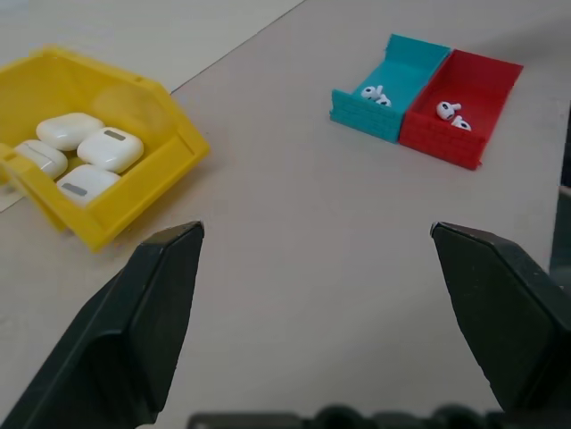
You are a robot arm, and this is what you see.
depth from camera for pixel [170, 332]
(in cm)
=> That's 7 centimeters.
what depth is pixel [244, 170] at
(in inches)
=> Maybe 12 inches.
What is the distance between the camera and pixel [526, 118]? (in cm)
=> 34 centimeters or so.
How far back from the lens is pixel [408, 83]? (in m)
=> It's roughly 0.38 meters from the lens.
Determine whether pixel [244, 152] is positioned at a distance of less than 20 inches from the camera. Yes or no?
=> Yes
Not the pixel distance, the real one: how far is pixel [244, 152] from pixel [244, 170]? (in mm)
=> Roughly 24 millimeters.
